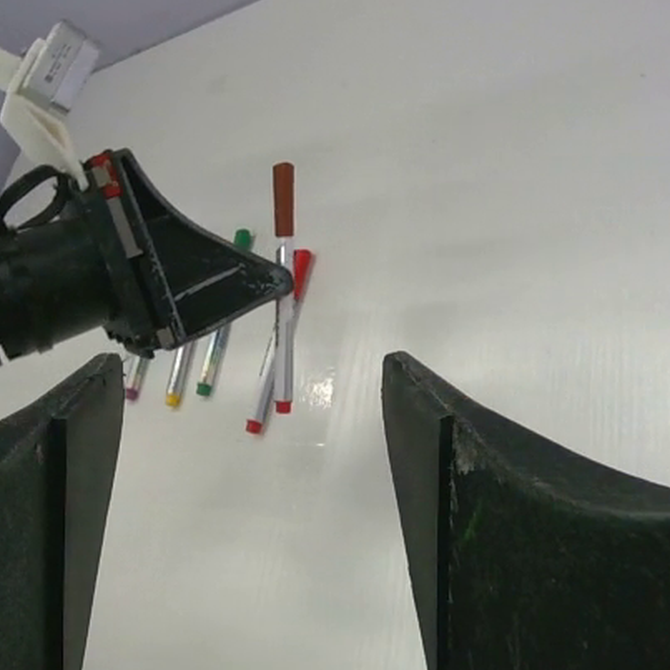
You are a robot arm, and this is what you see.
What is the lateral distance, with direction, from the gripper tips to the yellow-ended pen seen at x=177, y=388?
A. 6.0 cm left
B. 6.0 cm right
A
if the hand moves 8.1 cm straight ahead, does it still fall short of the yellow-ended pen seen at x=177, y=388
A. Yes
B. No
A
